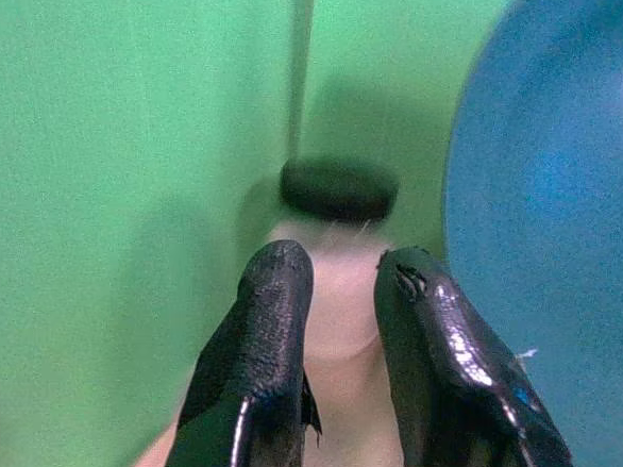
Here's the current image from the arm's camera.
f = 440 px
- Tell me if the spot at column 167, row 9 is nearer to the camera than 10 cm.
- no
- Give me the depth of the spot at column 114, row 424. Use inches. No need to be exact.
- 9 in
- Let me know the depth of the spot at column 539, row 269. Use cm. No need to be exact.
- 17 cm
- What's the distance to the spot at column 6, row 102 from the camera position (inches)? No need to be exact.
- 6 in
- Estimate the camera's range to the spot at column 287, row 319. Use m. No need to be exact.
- 0.07 m
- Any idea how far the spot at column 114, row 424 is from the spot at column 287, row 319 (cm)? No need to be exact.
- 22 cm
